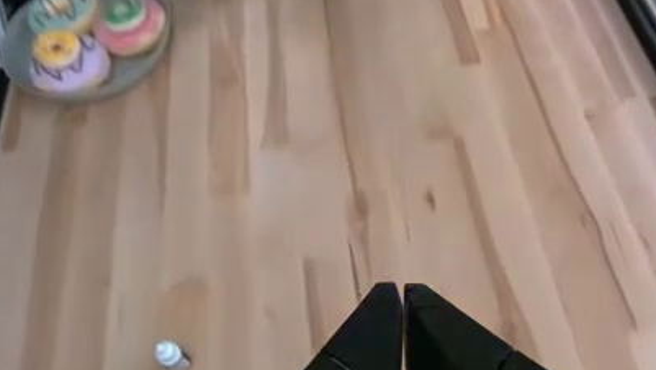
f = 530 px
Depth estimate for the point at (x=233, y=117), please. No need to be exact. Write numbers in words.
five hundred eighty-eight millimetres
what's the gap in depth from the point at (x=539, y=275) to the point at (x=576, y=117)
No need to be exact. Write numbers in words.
ninety-two millimetres
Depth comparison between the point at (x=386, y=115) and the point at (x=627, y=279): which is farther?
the point at (x=386, y=115)
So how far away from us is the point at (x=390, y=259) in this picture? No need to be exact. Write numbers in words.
four hundred eighty-two millimetres
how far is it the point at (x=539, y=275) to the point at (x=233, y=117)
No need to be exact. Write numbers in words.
three hundred fifty-two millimetres
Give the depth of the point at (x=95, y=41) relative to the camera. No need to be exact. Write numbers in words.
six hundred twenty-three millimetres
